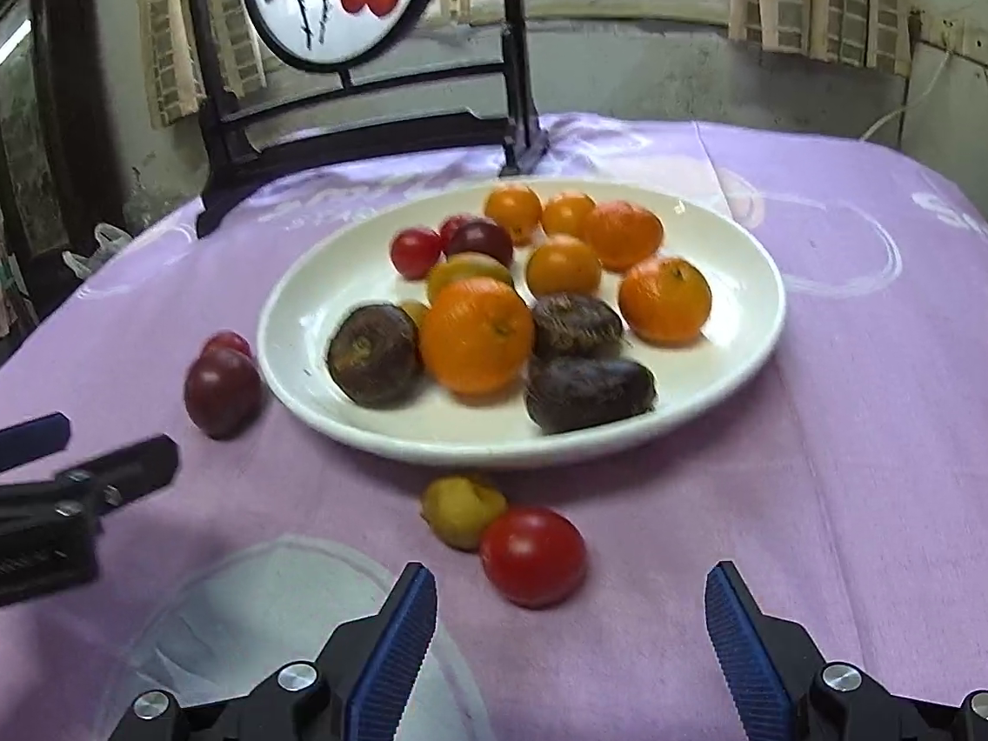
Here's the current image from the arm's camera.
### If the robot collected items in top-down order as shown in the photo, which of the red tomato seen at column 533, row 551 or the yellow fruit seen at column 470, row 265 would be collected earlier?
the yellow fruit

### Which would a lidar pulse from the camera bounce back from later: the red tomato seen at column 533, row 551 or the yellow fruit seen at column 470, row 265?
the yellow fruit

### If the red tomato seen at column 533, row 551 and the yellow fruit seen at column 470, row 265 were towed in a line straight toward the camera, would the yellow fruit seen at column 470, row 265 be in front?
no

